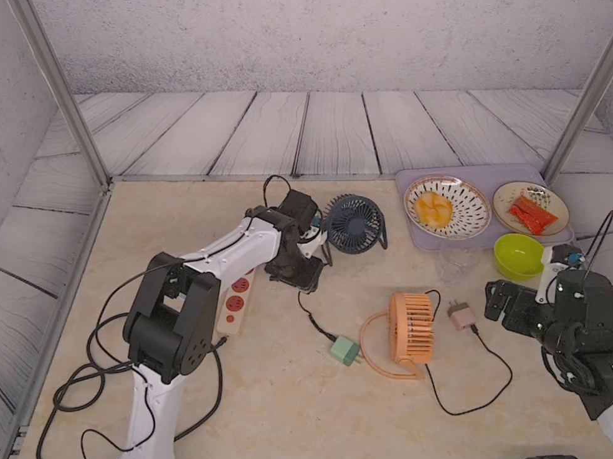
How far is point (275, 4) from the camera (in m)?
0.929
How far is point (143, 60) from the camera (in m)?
1.019
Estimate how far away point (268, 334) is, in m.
0.951
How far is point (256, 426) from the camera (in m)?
0.838
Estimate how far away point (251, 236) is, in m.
0.675
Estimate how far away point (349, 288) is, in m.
1.023
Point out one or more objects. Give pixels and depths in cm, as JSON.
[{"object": "patterned bowl with yellow food", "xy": [447, 207], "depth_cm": 112.2}, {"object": "plate with red food", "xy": [525, 208], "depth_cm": 113.1}, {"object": "clear plastic cup", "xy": [457, 259], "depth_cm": 103.8}, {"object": "purple tray mat", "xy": [492, 178], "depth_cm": 122.0}]
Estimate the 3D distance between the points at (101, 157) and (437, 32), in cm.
86.7
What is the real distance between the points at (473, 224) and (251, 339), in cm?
58.2
